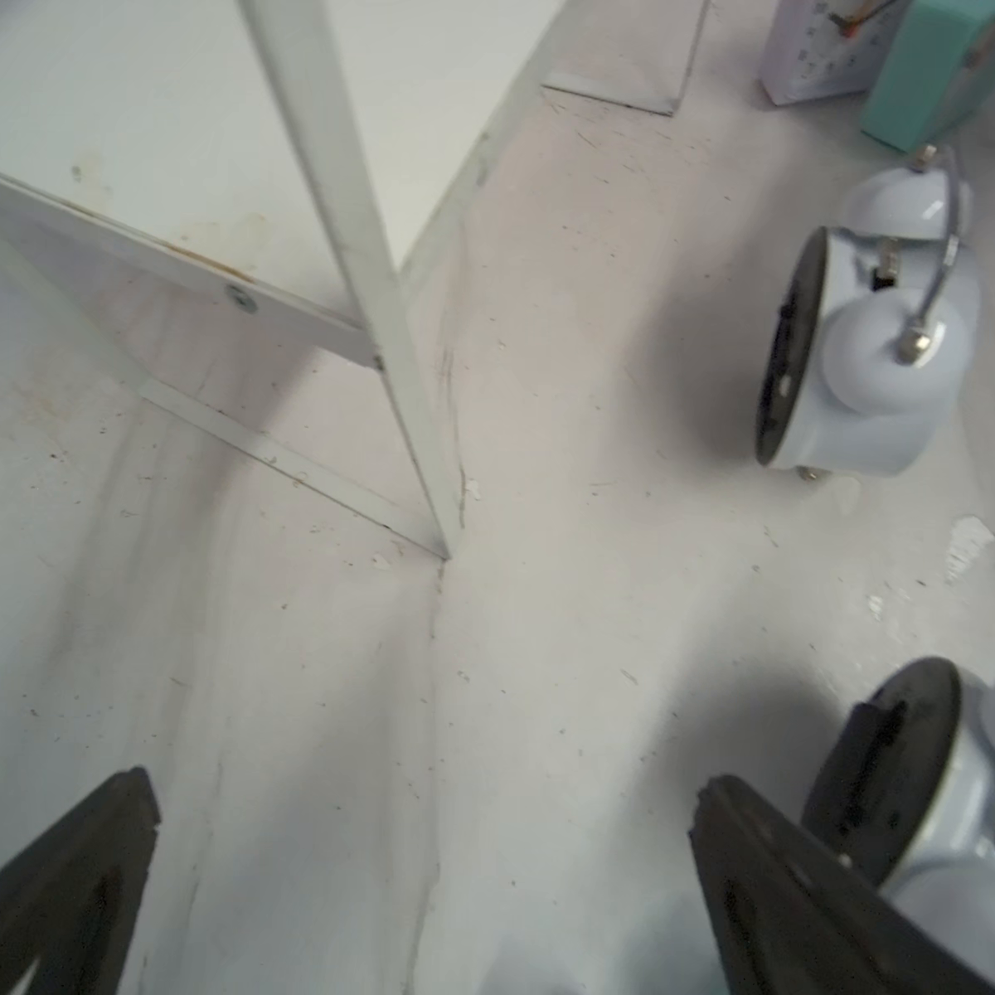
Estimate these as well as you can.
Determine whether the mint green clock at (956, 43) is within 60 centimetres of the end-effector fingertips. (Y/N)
Y
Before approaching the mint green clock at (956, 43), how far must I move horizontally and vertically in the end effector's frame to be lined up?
right by 24.0 centimetres, up by 14.4 centimetres
